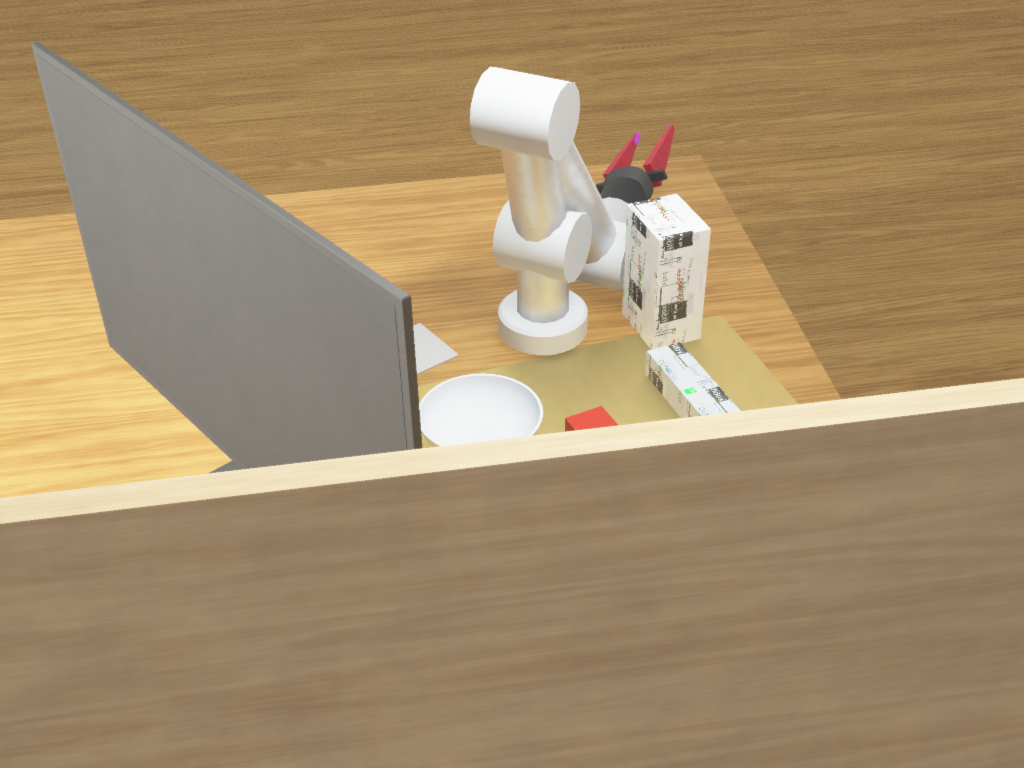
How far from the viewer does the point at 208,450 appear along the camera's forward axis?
4.719 ft

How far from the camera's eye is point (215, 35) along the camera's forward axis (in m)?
4.318

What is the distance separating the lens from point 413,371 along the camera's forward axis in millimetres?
929

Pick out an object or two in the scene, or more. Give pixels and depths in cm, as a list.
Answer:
- monitor [230, 293]: 111.5 cm
- box [665, 270]: 150.2 cm

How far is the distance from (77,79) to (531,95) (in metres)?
0.445

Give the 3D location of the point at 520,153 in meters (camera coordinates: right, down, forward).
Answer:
(0.009, -0.247, 1.382)

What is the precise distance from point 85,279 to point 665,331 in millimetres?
770

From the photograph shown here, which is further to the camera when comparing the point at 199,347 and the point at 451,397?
the point at 451,397

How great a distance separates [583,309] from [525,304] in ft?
0.251

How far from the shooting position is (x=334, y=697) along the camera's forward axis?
31.04 inches

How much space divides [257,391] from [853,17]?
369.6cm

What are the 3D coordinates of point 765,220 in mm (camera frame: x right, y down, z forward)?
(655, -423, 3341)

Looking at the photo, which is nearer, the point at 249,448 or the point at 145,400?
the point at 249,448

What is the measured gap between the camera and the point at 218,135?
3.755 m

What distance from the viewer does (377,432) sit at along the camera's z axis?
1006 mm

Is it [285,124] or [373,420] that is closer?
[373,420]

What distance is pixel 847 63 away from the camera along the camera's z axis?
13.373ft

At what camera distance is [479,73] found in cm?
405.7
